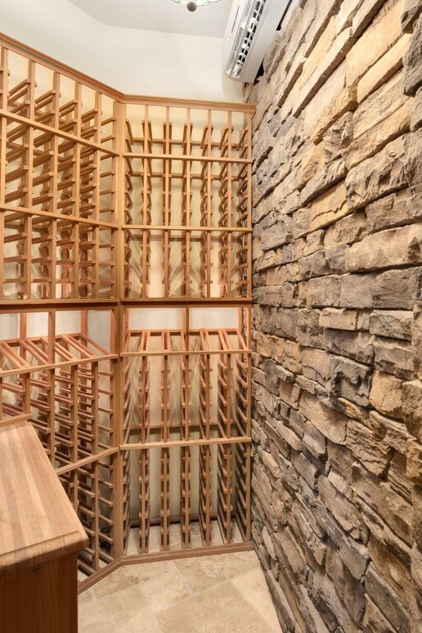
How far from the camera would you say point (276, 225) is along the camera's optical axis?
1.71 meters

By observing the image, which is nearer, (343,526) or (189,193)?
(343,526)

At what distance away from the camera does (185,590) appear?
5.84 ft

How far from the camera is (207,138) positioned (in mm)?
2112

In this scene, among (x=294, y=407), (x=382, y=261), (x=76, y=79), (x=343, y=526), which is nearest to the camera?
(x=382, y=261)

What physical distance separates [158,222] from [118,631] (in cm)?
219

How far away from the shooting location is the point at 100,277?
2264 millimetres

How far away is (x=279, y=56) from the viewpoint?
1.68 m

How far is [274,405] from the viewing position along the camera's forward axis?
5.66 feet

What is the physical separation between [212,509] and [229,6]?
319cm

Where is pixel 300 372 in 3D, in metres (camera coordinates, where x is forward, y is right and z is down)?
(1.42, 0.36, 0.23)

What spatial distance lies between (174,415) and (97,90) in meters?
1.94

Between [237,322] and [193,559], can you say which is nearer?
[193,559]

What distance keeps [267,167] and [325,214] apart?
795 mm

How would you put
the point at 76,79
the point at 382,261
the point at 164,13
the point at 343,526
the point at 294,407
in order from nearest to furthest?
1. the point at 382,261
2. the point at 343,526
3. the point at 294,407
4. the point at 76,79
5. the point at 164,13

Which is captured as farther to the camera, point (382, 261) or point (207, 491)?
point (207, 491)

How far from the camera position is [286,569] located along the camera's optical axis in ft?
5.05

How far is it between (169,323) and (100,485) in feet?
3.59

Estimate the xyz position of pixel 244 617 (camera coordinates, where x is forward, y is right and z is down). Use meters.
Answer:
(1.61, 0.15, 1.40)

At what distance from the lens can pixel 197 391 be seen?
2.39 meters

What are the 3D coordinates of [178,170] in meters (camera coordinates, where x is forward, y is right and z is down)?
(2.33, -0.21, -0.93)

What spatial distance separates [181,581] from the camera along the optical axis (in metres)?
1.85

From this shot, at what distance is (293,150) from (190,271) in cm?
108
